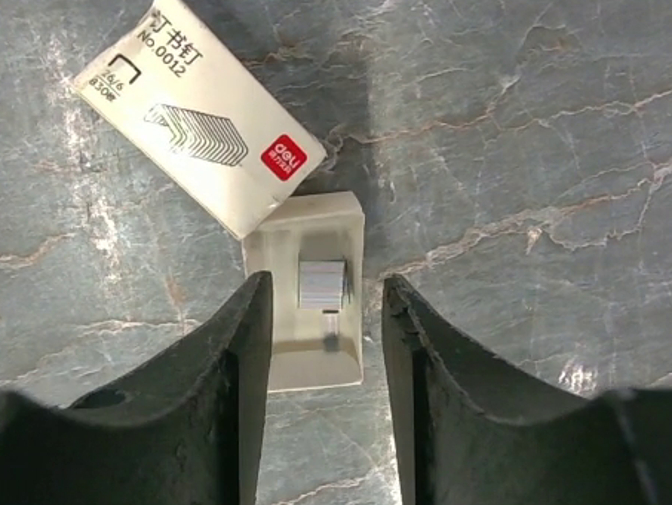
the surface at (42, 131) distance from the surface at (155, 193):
0.032 m.
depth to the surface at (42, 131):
0.144 m.
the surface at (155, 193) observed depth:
0.154 m.
